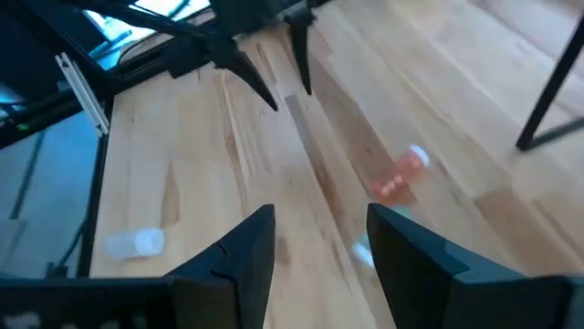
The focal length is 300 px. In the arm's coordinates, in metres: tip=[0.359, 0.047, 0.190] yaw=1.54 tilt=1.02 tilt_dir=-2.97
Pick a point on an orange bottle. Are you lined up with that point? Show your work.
Orange bottle: at (412, 163)
Where the gripper would land, going straight down: (379, 310)
Error right in the picture ≈ 0.060 m
Error up in the picture ≈ 0.143 m
Picture right, in the arm's axes = (cos(yaw), sin(yaw)) = (cos(1.54), sin(1.54)) = (0.031, 1.000)
Picture up, in the arm's axes = (-sin(yaw), cos(yaw)) = (-1.000, 0.031)
Move = error right × picture right + error up × picture up = 0.060 × (0.031, 1.000) + 0.143 × (-1.000, 0.031) = (-0.141, 0.064) m
New position = tip + move = (0.359, 0.047) + (-0.141, 0.064) = (0.218, 0.111) m
Length of the move = √((-0.141)² + 0.064²) = 0.155 m
Lined up (within 0.02 m)? 0.155 ≥ 0.02, so no
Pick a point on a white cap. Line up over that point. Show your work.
White cap: at (149, 241)
Where the gripper would land, going straight down: (379, 310)
Error right in the picture ≈ -0.249 m
Error up in the picture ≈ 0.081 m
Picture right, in the arm's axes = (cos(yaw), sin(yaw)) = (cos(1.54), sin(1.54)) = (0.031, 1.000)
Picture up, in the arm's axes = (-sin(yaw), cos(yaw)) = (-1.000, 0.031)
Move = error right × picture right + error up × picture up = -0.249 × (0.031, 1.000) + 0.081 × (-1.000, 0.031) = (-0.089, -0.246) m
New position = tip + move = (0.359, 0.047) + (-0.089, -0.246) = (0.270, -0.199) m
Length of the move = √((-0.089)² + (-0.246)²) = 0.262 m
Lined up before moving (within 0.02 m)? 0.262 ≥ 0.02, so no
